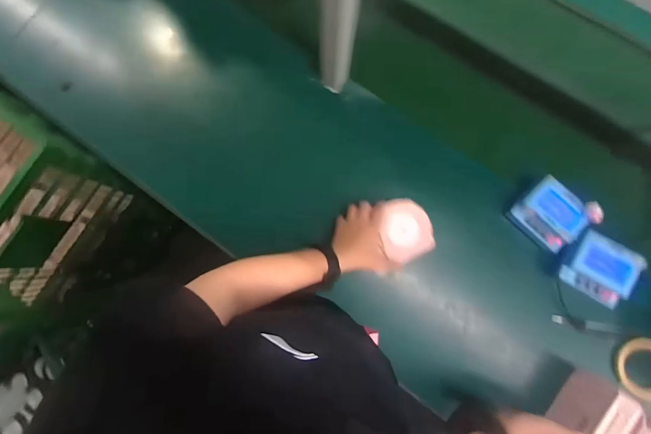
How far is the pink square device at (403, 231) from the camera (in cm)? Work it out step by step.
Edges: (404, 199), (404, 264)
Actual size ≈ 12.1 cm
Size in pixels = 264 - 199 = 65 px
Focal length ≈ 340 px
Distance from the camera = focal length * actual size / size in pixels = 340 * 12.1 / 65 = 63.3 cm
